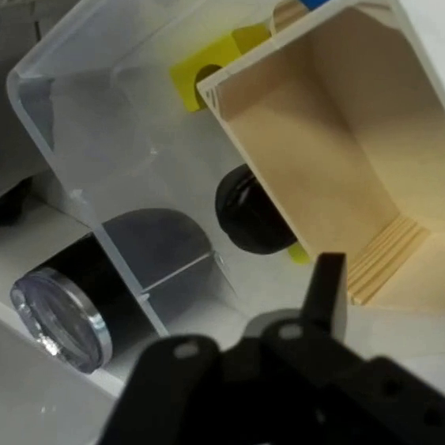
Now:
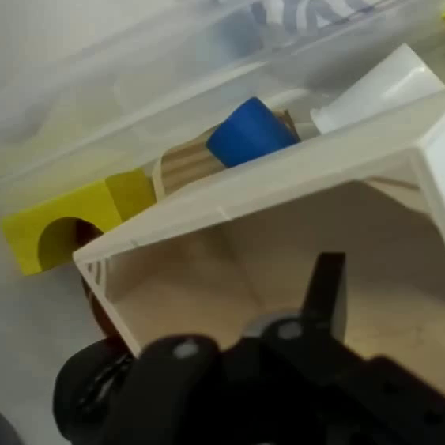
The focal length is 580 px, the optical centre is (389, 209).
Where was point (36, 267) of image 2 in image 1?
[195, 105]
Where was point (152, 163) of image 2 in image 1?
[269, 18]
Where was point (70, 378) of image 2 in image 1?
[223, 188]
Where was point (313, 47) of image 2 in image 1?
out of view
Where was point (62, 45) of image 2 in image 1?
out of view
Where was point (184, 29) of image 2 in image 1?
out of view
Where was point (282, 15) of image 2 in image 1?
out of view
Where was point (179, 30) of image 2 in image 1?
out of view
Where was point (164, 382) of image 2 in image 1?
on the gripper
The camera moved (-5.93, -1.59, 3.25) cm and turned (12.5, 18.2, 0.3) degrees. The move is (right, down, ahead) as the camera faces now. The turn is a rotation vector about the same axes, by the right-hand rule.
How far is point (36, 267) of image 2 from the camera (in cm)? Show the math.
In image 1: (195, 105)
Lens distortion: small
Corrected for the turn = (195, 105) rotated by (-12.5, -18.2, -0.3) degrees = (-38, 228)
Parallax in x = -38 - 36 = -74 px
Pixels from centre = -38 - 389 = -427 px
Depth = (focal length · move right - pixels from centre · move ahead) / parallax = (580 · (-5.93) - (-427) · 3.25) / (-74) = (-3439.4 - (-1387.75)) / (-74) = -2051.65 / (-74) = 27.7 cm
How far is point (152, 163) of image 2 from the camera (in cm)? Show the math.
In image 1: (269, 18)
Lens distortion: small
Corrected for the turn = (269, 18) rotated by (-12.5, -18.2, -0.3) degrees = (66, 138)
Parallax in x = 66 - 152 = -86 px
Pixels from centre = 66 - 389 = -323 px
Depth = (focal length · move right - pixels from centre · move ahead) / parallax = (580 · (-5.93) - (-323) · 3.25) / (-86) = (-3439.4 - (-1049.75)) / (-86) = -2389.65 / (-86) = 27.8 cm
